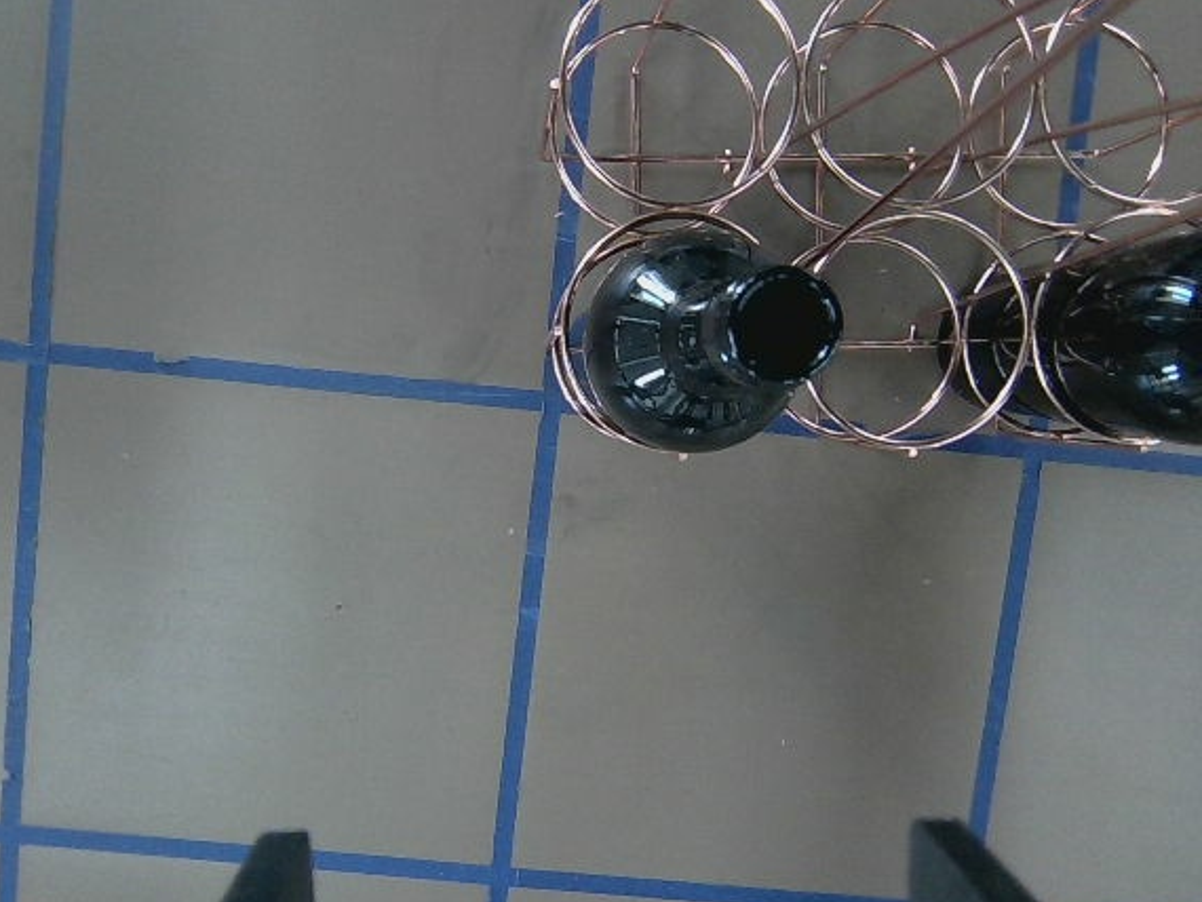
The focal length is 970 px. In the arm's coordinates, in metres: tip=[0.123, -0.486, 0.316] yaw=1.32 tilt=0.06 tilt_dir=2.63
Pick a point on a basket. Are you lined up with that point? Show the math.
Basket: pixel (696, 64)
Where the gripper would land: (550, 581)
Error right in the picture ≈ 0.071 m
Error up in the picture ≈ 0.242 m
Picture right, in the arm's axes = (cos(yaw), sin(yaw)) = (cos(1.32), sin(1.32)) = (0.248, 0.969)
Picture up, in the arm's axes = (-sin(yaw), cos(yaw)) = (-0.969, 0.248)
Move = error right · picture right + error up · picture up = 0.071 · (0.248, 0.969) + 0.242 · (-0.969, 0.248) = (-0.217, 0.129) m
Goal = tip + move = (0.123, -0.486) + (-0.217, 0.129) = (-0.094, -0.357) m
Length of the move = √((-0.217)² + 0.129²) = 0.252 m
Lined up (within 0.02 m)? 0.252 ≥ 0.02, so no
